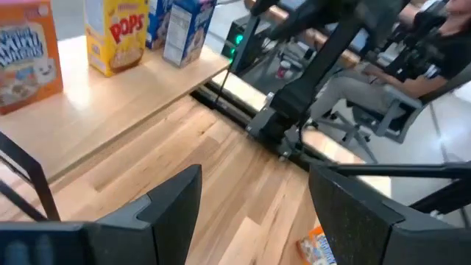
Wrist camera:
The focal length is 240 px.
For alignment with the gripper, which side of the frame should the blue cereal box near (192, 11) be shifted toward? -> right
From the camera's view, is the yellow cereal box near (116, 19) positioned to the right of the gripper? -> no
From the camera's view, compared with the yellow cereal box near (116, 19), is the orange box near (30, 65) right or left? -> left
Tell me whether the blue cereal box near (192, 11) needs to go down or up in the image to reach the orange box near (30, 65). -> down
What vertical direction in the picture is the orange box near (30, 65) from the yellow cereal box near (116, 19), up or down? -> down
